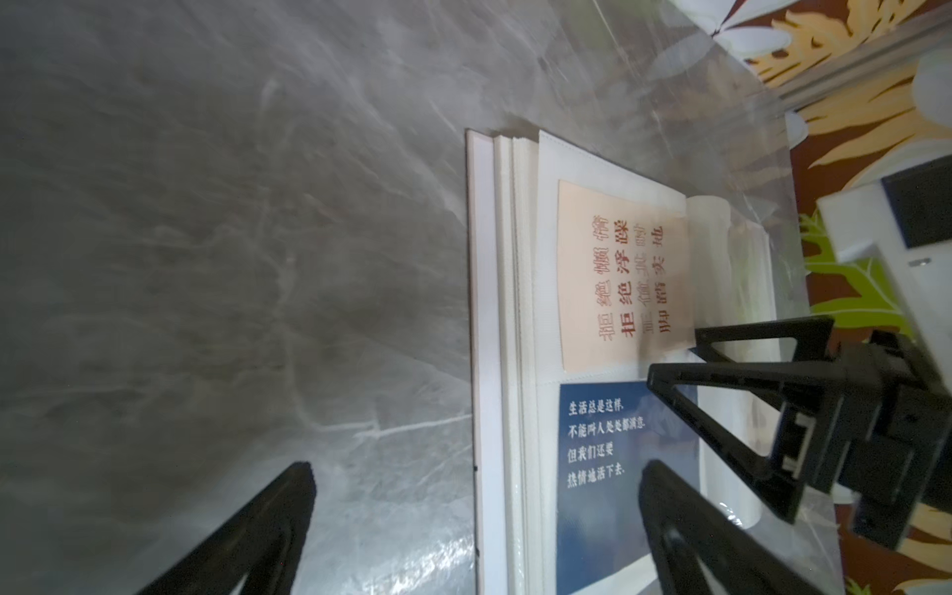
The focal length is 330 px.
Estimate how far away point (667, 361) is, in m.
0.232
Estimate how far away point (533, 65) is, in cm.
19.7
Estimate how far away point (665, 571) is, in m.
0.083
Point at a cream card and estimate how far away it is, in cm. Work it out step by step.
Pixel: (626, 308)
Edges: (618, 198), (629, 362)
Span in pixels = √((629 − 618)² + (362 − 198)²) = 164 px
True span ≈ 10.4 cm
Distance = focal length × true span / span in pixels = 330 × 10.4 / 164 = 20.9 cm
